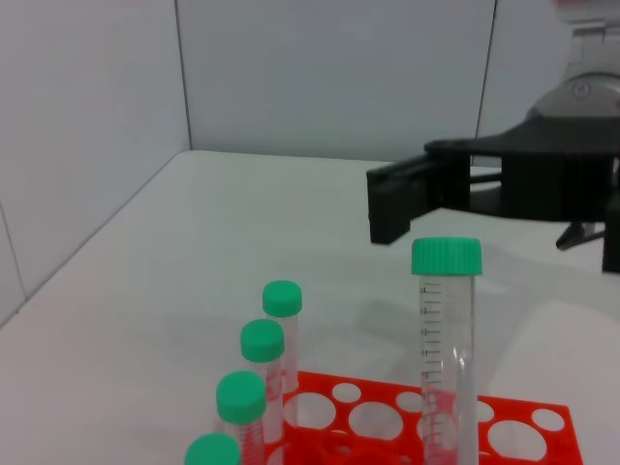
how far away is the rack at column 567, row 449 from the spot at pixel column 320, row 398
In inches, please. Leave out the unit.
5.1
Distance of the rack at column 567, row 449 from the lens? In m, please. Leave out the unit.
0.299
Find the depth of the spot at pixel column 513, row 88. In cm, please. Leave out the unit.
69.8
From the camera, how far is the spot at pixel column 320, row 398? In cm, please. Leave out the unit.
33.2
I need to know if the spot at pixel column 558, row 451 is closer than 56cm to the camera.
Yes
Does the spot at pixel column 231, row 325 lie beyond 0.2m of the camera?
Yes
